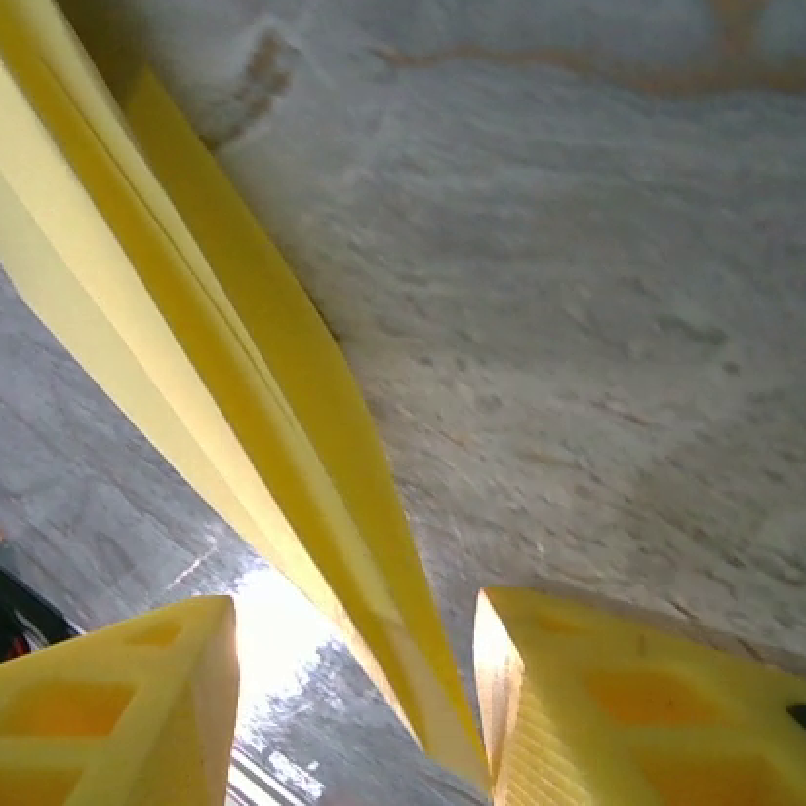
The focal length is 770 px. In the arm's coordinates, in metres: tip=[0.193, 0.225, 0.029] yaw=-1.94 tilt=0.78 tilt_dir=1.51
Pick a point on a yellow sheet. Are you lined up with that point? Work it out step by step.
Yellow sheet: pixel (133, 248)
Spot straight below the gripper: (363, 622)
Gap right in the picture ≈ -0.038 m
Gap up in the picture ≈ 0.038 m
Picture right, in the arm's axes = (cos(yaw), sin(yaw)) = (cos(-1.94), sin(-1.94)) = (-0.361, -0.933)
Picture up, in the arm's axes = (-sin(yaw), cos(yaw)) = (0.933, -0.361)
Move = gap right × picture right + gap up × picture up = -0.038 × (-0.361, -0.933) + 0.038 × (0.933, -0.361) = (0.049, 0.022) m
Target = tip + move = (0.193, 0.225) + (0.049, 0.022) = (0.242, 0.247) m
Length of the move = √(0.049² + 0.022²) = 0.054 m
Lined up (within 0.02 m)? 0.054 ≥ 0.02, so no
